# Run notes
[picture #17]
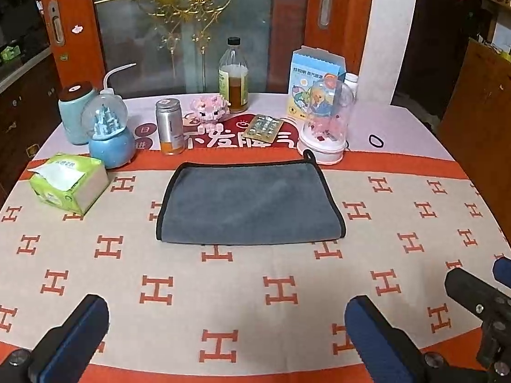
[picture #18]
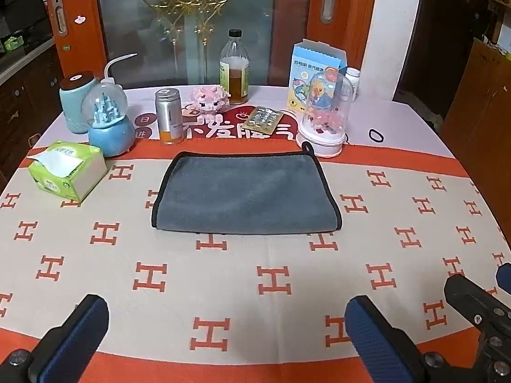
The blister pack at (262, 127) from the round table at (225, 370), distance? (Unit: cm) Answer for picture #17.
roughly 53.4 centimetres
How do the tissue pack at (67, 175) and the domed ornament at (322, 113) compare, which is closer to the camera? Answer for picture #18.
That would be the tissue pack.
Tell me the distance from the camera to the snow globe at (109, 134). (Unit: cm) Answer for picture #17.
The depth is 51.8 centimetres.
